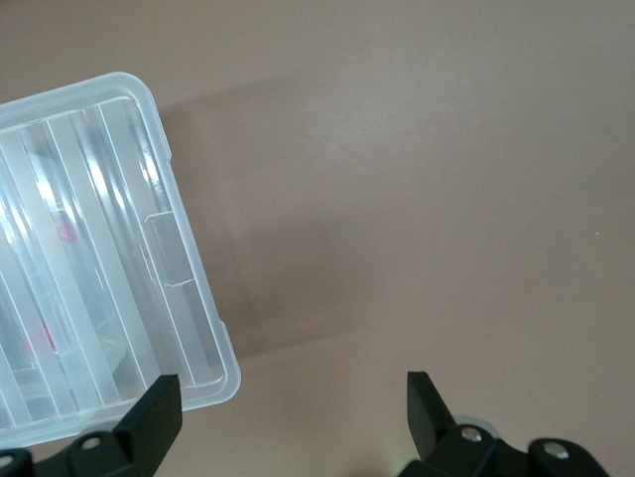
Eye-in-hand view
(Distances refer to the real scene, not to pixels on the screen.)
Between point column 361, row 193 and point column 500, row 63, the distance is 0.279 m.
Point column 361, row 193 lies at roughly 0.602 m from the camera.
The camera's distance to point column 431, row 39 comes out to 0.558 m.
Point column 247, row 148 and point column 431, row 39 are 0.316 m apart.
